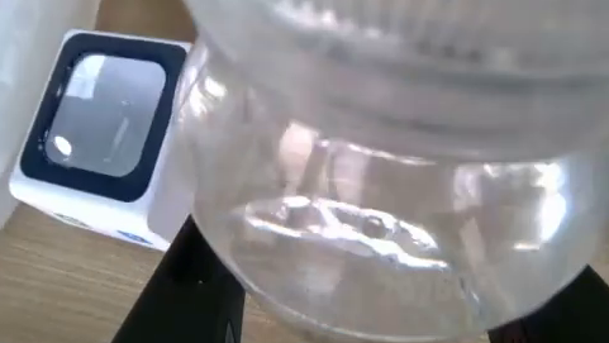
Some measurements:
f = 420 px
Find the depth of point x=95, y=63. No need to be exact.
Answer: Point x=95, y=63 sits about 243 millimeters away.
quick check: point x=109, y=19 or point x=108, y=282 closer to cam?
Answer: Going with point x=108, y=282.
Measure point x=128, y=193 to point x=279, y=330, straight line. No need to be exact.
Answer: roughly 109 millimeters
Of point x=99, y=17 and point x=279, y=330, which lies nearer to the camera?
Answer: Point x=279, y=330 is closest.
